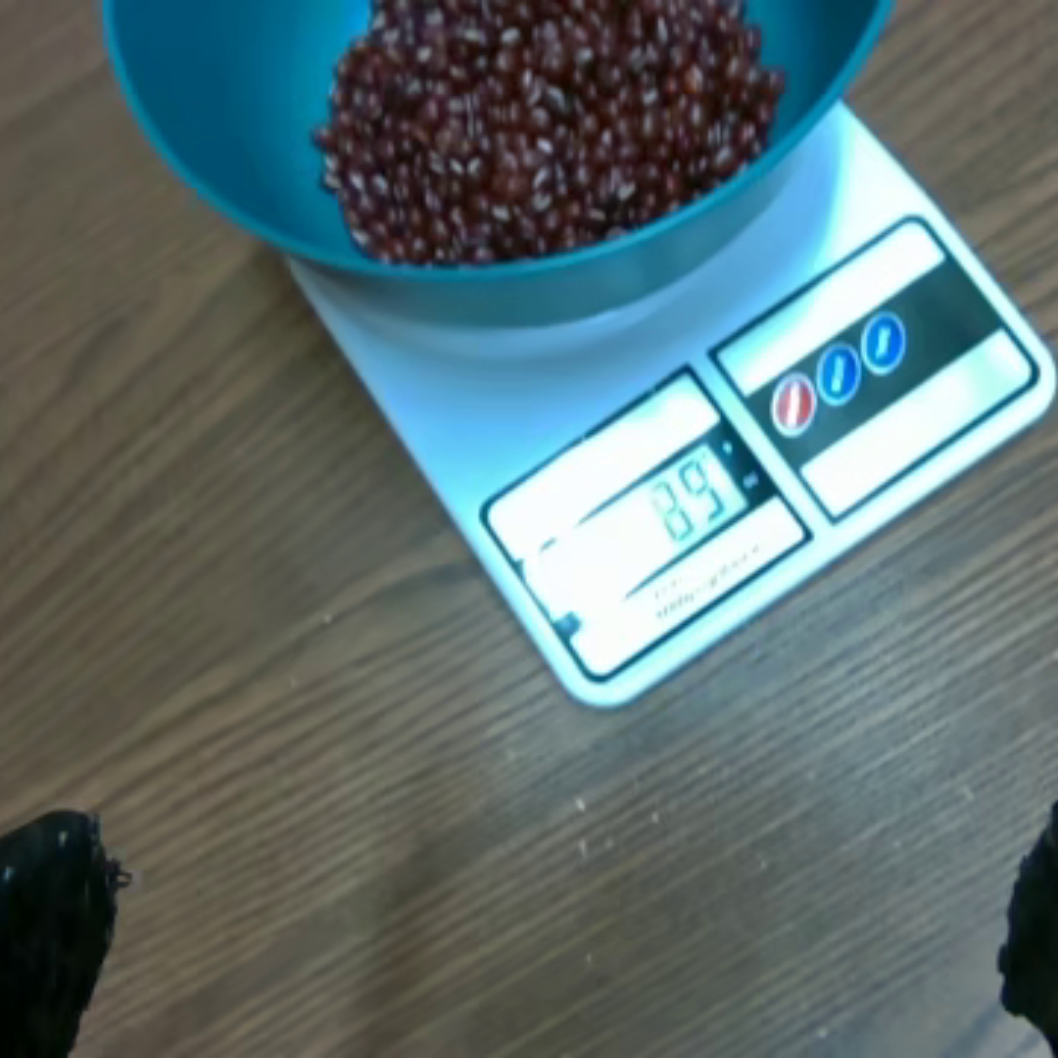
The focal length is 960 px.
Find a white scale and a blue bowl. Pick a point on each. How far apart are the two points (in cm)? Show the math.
White scale: pixel (668, 445), depth ≈ 24.8 cm
Blue bowl: pixel (224, 60), depth ≈ 22.9 cm
Offset across the image ≈ 14.2 cm
Depth offset = 24.8 − 22.9 = 1.9 cm
Straight-line distance = √(offset across the image² + depth offset²) = √(14.2² + 1.9²) = 14.3 cm
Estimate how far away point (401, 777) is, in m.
0.257
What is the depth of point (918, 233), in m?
0.250
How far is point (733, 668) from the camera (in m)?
0.253
